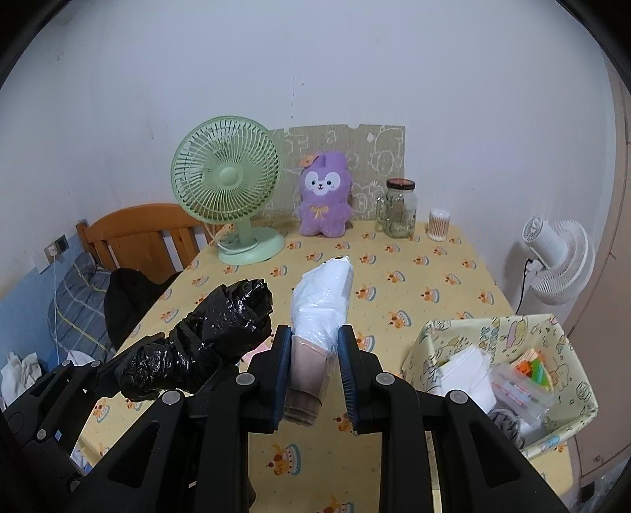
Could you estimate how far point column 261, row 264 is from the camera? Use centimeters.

53.7 centimeters

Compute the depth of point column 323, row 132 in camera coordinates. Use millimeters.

578 millimeters

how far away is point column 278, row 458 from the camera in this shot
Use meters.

0.202 meters

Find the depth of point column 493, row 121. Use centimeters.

45.7 centimeters

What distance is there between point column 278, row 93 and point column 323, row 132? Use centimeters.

17.3 centimeters

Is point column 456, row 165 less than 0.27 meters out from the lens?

no

